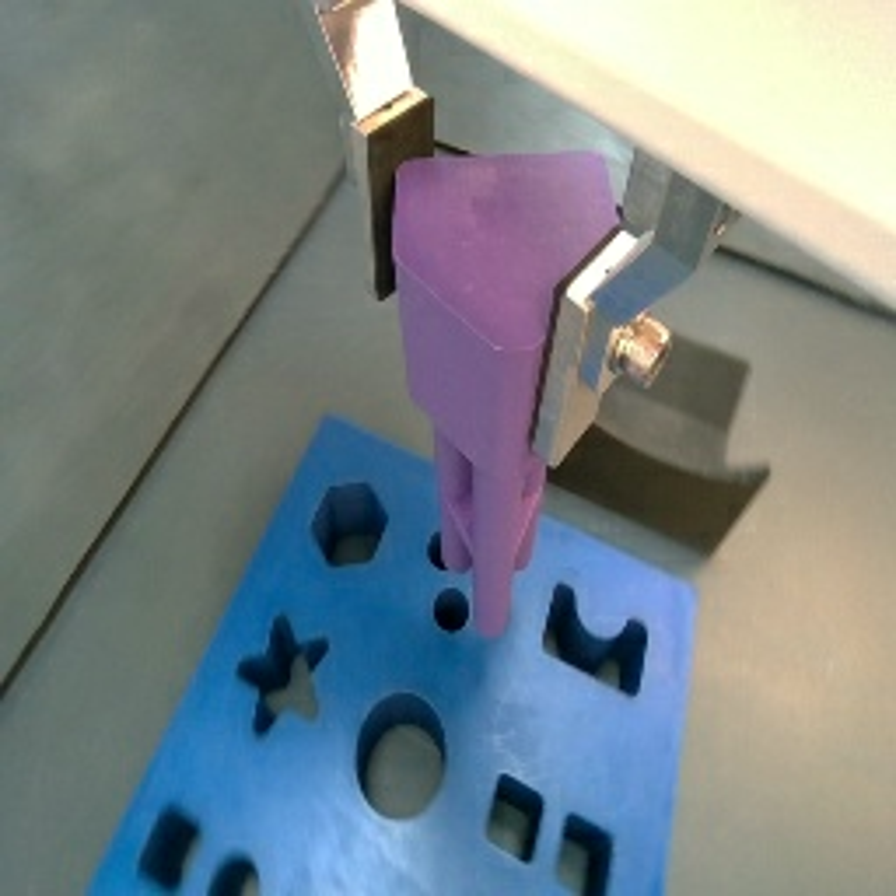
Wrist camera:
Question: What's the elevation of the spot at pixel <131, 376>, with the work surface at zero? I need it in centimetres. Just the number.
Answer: 4.0

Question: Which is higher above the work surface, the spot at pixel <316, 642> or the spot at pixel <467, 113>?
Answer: spot at pixel <316, 642>

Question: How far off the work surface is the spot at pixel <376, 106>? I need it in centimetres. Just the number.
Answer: 24.0

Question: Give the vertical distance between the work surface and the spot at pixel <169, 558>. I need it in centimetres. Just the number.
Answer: 0.0

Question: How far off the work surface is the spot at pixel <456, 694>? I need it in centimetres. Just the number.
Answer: 4.9

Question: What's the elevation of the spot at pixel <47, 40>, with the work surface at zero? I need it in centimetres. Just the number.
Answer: 16.6

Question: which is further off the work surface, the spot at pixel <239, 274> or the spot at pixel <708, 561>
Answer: spot at pixel <239, 274>

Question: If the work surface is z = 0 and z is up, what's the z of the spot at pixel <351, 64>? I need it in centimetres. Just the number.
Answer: 24.9

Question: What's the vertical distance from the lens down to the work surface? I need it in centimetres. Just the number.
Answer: 32.2

